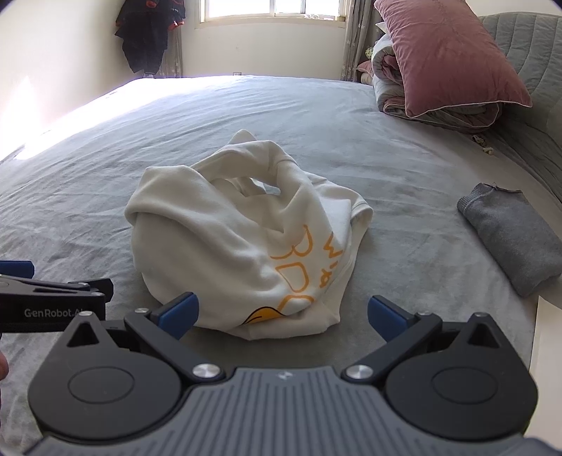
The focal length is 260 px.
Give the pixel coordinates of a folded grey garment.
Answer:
(512, 239)

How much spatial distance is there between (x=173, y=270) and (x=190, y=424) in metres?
0.165

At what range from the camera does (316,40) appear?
1.870m

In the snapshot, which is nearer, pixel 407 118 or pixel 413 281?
pixel 413 281

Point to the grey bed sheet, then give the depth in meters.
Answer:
(403, 182), 0.413 meters

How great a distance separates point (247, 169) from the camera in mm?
261

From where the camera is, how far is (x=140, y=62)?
1.684 meters

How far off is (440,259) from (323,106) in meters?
0.665

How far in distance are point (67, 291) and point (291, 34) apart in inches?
100.21

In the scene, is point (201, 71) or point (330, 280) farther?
point (201, 71)

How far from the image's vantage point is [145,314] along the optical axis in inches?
3.33

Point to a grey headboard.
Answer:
[526,70]

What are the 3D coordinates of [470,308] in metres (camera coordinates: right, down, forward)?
(0.204, 0.083, 0.223)

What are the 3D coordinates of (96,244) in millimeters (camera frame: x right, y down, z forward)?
(-242, 15, 276)

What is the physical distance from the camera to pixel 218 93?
898 millimetres

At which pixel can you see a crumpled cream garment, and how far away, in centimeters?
(242,239), 21.0 centimeters

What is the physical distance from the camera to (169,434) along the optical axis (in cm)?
3.5

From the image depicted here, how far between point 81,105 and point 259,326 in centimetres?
231.0

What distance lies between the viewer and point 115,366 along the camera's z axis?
0.165 ft

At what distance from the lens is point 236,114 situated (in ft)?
2.205

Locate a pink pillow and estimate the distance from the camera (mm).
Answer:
(445, 53), 489 mm
